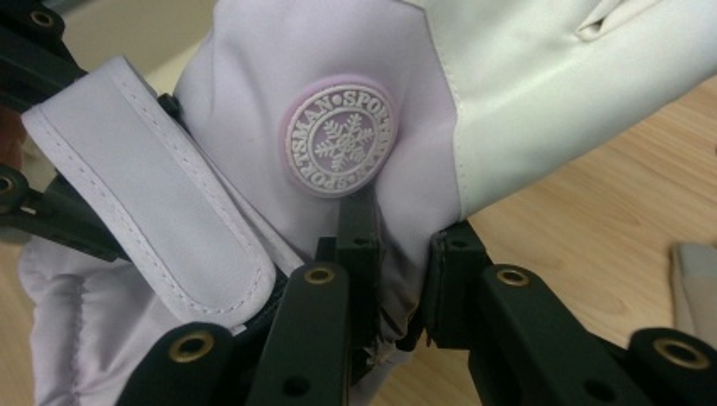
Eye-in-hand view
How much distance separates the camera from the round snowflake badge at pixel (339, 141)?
0.077 meters, roughly.
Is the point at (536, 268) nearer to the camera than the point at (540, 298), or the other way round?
It's the point at (540, 298).
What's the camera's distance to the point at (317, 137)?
Approximately 0.076 meters.
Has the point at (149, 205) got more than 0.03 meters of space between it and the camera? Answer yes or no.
Yes.
